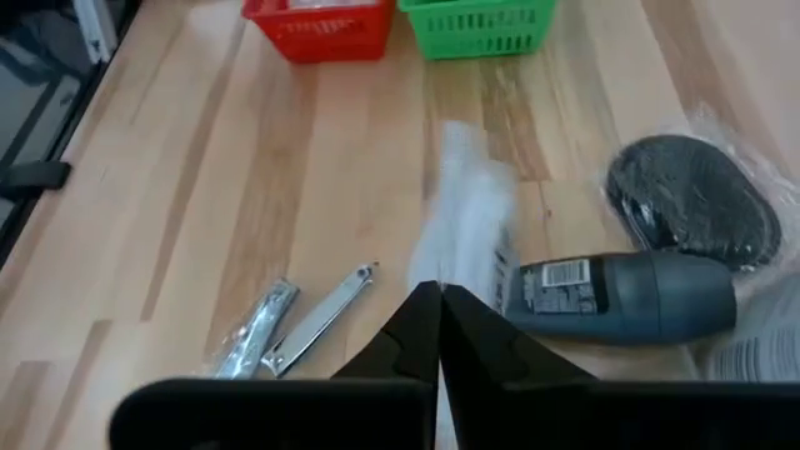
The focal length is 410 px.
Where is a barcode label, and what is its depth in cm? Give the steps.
Pixel: (565, 274)
Opposite edges: (543, 276), (587, 270)
Apparent size = √((587 − 543)² + (276 − 270)²) = 44 px
Actual size ≈ 2.1 cm
Distance from the camera = focal length × actual size ÷ apparent size = 410 × 2.1 ÷ 44 = 19.6 cm
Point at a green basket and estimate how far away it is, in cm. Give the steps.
Pixel: (465, 29)
Opposite edges: (414, 29), (546, 29)
Apparent size = 546 − 414 = 132 px
Actual size ≈ 9.5 cm
Distance from the camera = focal length × actual size ÷ apparent size = 410 × 9.5 ÷ 132 = 29.5 cm
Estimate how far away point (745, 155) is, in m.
0.241
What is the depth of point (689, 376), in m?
0.196
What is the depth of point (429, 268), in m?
0.242
